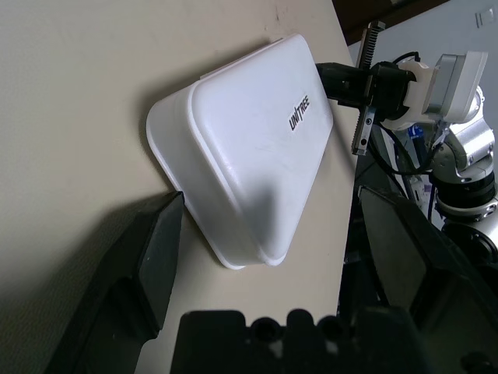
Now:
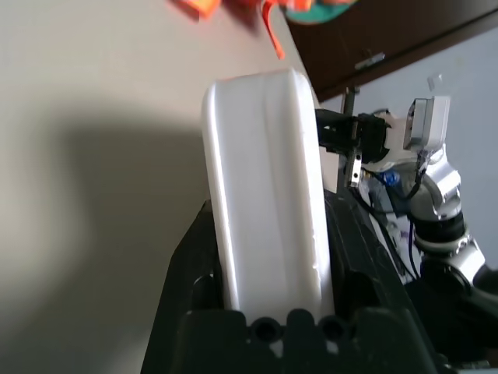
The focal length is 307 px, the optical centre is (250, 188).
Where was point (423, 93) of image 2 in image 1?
[468, 30]
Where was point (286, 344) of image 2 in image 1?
on the gripper
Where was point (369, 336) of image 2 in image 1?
on the gripper
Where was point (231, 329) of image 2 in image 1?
on the gripper
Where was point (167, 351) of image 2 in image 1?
on the gripper
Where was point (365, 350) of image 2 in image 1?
on the gripper
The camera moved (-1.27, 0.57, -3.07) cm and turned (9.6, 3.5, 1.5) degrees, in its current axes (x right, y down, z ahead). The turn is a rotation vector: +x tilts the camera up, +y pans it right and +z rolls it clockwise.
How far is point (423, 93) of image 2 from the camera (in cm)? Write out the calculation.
In image 1: (468, 30)
Lens distortion: small
Without the rotation = (468, 30) rotated by (-9.6, -3.5, -1.5) degrees = (425, 90)
Shift in y = 90 - 93 = -3 px, too small to triangulate
Depth ~ 215.9 cm
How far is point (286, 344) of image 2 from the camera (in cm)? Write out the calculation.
In image 1: it moves with the camera, so can't triangulate
Depth ~ 5.9 cm
